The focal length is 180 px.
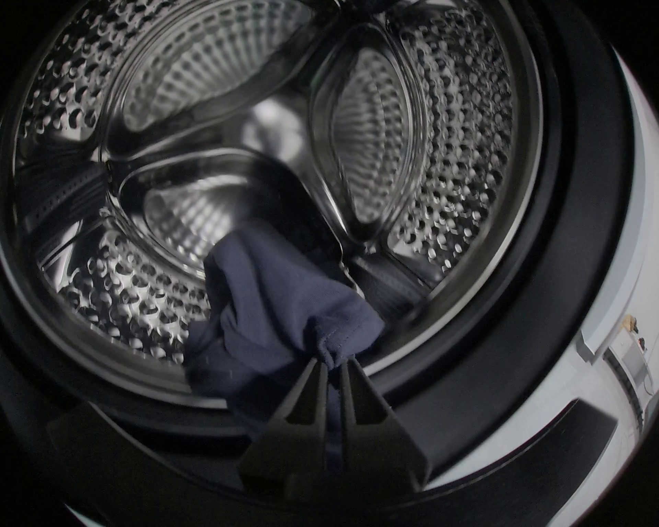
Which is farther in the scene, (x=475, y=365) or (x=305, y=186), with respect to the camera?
(x=305, y=186)

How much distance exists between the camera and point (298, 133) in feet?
0.648

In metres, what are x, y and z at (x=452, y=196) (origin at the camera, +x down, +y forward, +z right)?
(-0.098, 0.219, 0.182)

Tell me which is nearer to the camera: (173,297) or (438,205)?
(173,297)

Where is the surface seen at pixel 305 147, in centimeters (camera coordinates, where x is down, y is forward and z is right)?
(-15.3, 21.0, -3.1)

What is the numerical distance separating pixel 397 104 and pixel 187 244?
421 mm

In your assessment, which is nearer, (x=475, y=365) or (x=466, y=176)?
(x=475, y=365)

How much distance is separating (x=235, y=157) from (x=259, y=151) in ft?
0.101

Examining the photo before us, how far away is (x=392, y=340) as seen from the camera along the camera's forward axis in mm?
116

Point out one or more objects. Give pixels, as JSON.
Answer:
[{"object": "washing machine drum", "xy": [206, 89]}, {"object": "dark blue garment", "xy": [274, 309]}, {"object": "rubber door seal", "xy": [550, 261]}]

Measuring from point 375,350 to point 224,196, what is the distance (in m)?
0.252

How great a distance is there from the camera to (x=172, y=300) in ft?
0.605

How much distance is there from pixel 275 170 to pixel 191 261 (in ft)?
0.642

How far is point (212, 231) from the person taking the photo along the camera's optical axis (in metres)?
0.232

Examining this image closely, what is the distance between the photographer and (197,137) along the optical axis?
156 mm

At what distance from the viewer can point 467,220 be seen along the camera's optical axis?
0.657 feet

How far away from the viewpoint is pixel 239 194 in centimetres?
22.0

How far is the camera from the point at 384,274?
237 mm
